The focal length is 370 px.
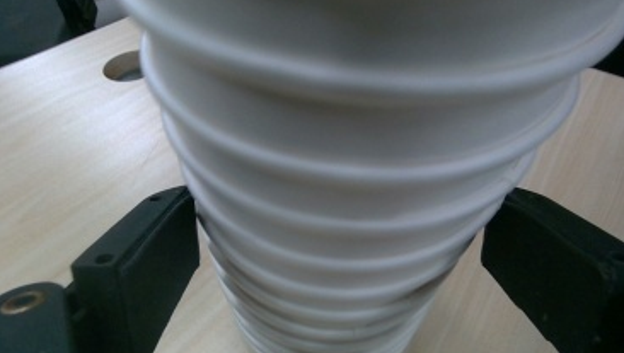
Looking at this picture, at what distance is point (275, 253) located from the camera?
72mm

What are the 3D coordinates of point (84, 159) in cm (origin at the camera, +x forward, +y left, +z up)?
(24.9, 15.5, 1.2)

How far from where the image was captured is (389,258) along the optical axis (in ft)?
0.232

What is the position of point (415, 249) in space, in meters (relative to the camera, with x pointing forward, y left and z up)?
(0.071, -0.020, -0.014)

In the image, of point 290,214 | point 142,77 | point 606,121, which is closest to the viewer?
point 290,214

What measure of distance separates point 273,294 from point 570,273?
59mm

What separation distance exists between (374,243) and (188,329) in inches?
5.62

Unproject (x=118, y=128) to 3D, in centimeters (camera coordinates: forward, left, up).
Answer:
(27.0, 14.3, 3.5)

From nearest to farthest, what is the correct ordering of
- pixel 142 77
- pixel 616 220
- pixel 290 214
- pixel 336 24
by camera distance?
pixel 336 24, pixel 290 214, pixel 616 220, pixel 142 77

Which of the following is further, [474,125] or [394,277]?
[394,277]

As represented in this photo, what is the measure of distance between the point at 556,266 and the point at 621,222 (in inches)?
8.29

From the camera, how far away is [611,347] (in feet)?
0.185

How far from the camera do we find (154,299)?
0.254 ft

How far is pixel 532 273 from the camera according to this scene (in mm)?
69

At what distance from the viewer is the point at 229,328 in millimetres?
175

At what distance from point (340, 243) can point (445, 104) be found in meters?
0.032

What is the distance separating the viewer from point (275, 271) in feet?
0.260

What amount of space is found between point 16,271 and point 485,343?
0.241m

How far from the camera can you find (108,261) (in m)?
0.068

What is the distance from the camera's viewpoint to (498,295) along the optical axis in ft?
0.614

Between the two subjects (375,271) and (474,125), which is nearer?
(474,125)

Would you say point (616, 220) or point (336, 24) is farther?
point (616, 220)

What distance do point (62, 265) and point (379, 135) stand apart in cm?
21.3
